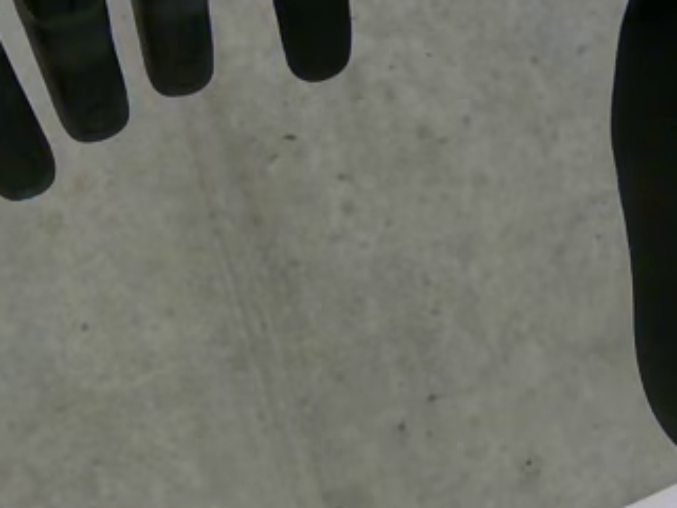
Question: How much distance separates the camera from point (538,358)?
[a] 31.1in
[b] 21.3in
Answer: a

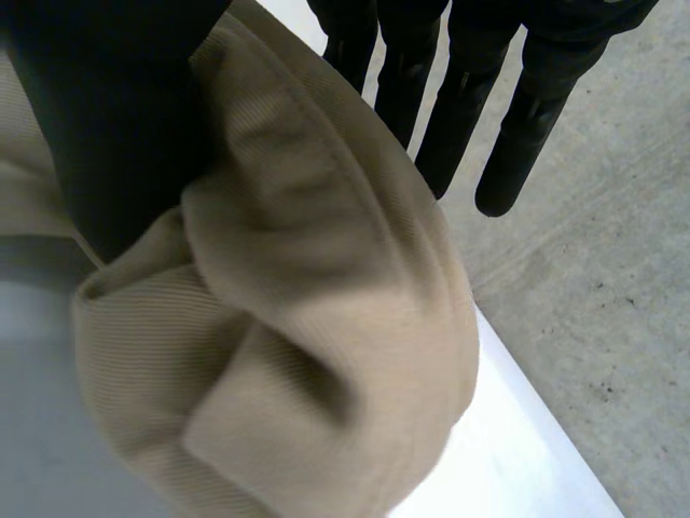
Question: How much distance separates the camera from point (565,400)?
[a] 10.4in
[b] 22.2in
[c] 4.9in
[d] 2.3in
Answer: b

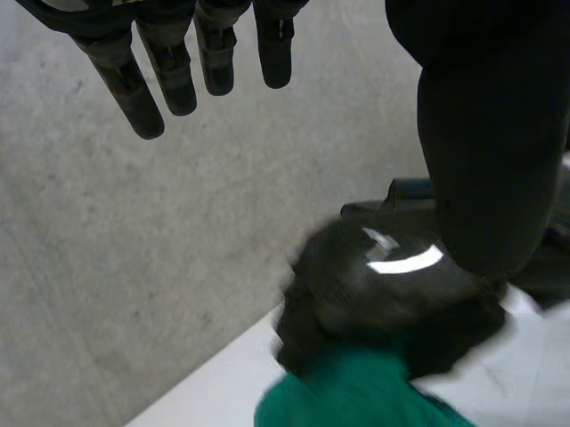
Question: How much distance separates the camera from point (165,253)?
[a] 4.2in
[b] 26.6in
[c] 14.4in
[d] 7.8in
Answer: b

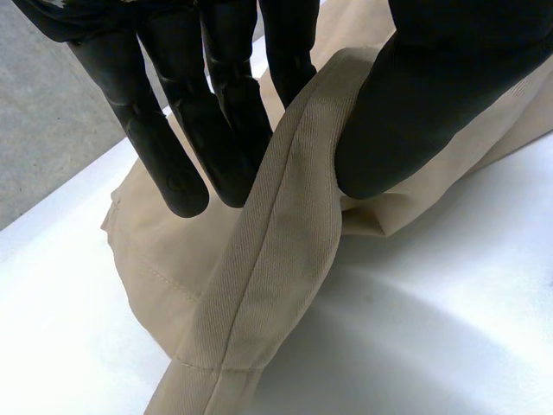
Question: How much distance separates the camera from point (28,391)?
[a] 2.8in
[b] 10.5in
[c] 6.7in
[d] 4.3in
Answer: b

